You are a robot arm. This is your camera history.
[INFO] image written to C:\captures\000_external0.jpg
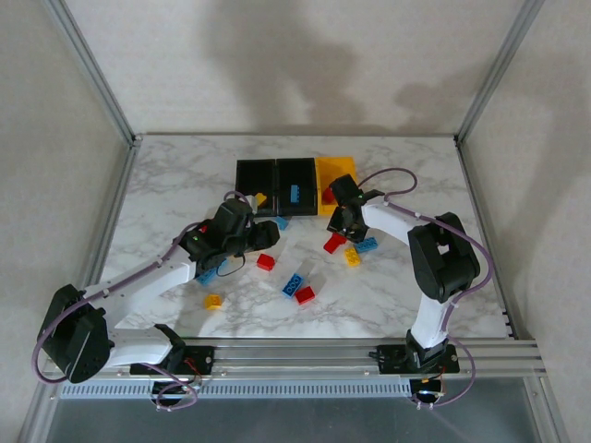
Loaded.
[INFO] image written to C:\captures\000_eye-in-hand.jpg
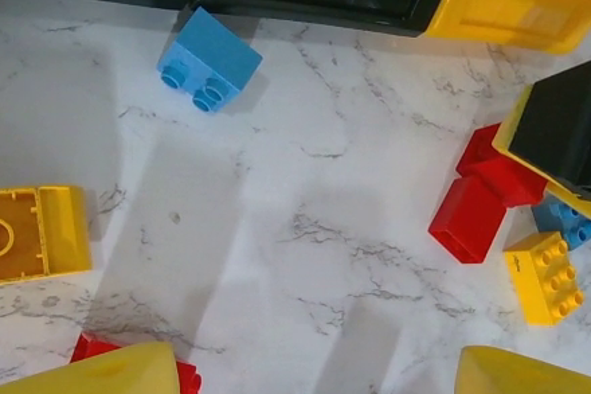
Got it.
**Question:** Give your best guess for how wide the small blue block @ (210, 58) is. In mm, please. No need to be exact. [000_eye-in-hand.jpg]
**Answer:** 31 mm

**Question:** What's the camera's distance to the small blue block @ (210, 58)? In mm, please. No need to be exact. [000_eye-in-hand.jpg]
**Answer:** 204 mm

